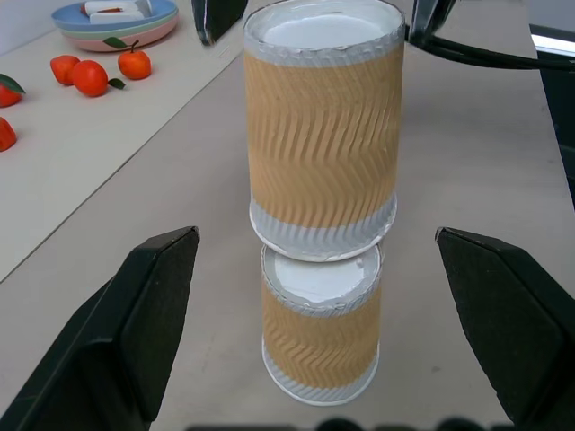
Give me the depth of the top cup. Answer: 4.2 inches.
How far is the spot at (x=292, y=145) located from the spot at (x=314, y=196)? Answer: About 0.8 inches apart.
What distance separates the spot at (x=165, y=364) from the camera? Answer: Close to 2.9 inches.
